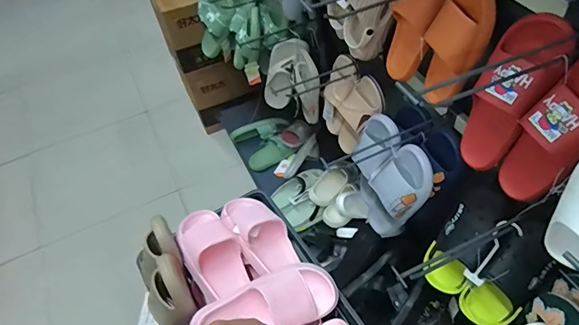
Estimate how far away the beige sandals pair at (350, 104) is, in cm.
123.5
